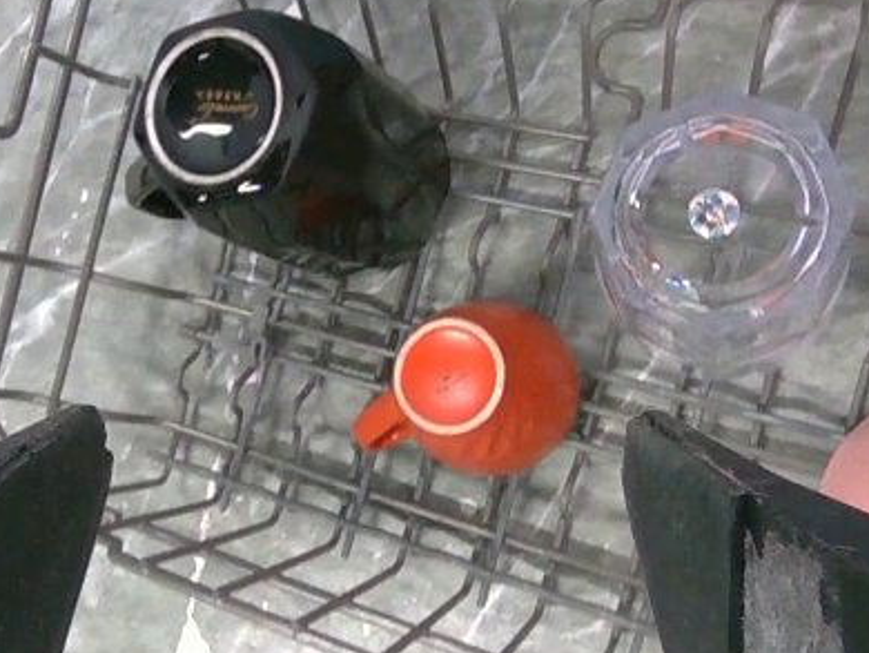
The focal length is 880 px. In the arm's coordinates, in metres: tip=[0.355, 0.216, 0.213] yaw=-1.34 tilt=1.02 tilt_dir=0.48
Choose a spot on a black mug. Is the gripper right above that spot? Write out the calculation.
Black mug: at (279, 141)
Where the gripper would land: (570, 407)
Error right in the image ≈ -0.064 m
Error up in the image ≈ 0.076 m
Image right, in the arm's axes = (cos(yaw), sin(yaw)) = (cos(-1.34), sin(-1.34)) = (0.229, -0.973)
Image up, in the arm's axes = (-sin(yaw), cos(yaw)) = (0.973, 0.229)
Move = error right × image right + error up × image up = -0.064 × (0.229, -0.973) + 0.076 × (0.973, 0.229) = (0.059, 0.080) m
Goal = tip + move = (0.355, 0.216) + (0.059, 0.080) = (0.414, 0.296) m
Length of the move = √(0.059² + 0.080²) = 0.099 m
Lined up (within 0.02 m)? 0.099 ≥ 0.02, so no
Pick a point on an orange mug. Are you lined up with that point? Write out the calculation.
Orange mug: at (482, 393)
Where the gripper would land: (570, 407)
Error right in the image ≈ -0.021 m
Error up in the image ≈ 0.004 m
Image right, in the arm's axes = (cos(yaw), sin(yaw)) = (cos(-1.34), sin(-1.34)) = (0.229, -0.973)
Image up, in the arm's axes = (-sin(yaw), cos(yaw)) = (0.973, 0.229)
Move = error right × image right + error up × image up = -0.021 × (0.229, -0.973) + 0.004 × (0.973, 0.229) = (-0.001, 0.021) m
Goal = tip + move = (0.355, 0.216) + (-0.001, 0.021) = (0.354, 0.237) m
Length of the move = √((-0.001)² + 0.021²) = 0.021 m
Lined up (within 0.02 m)? 0.021 ≥ 0.02, so no
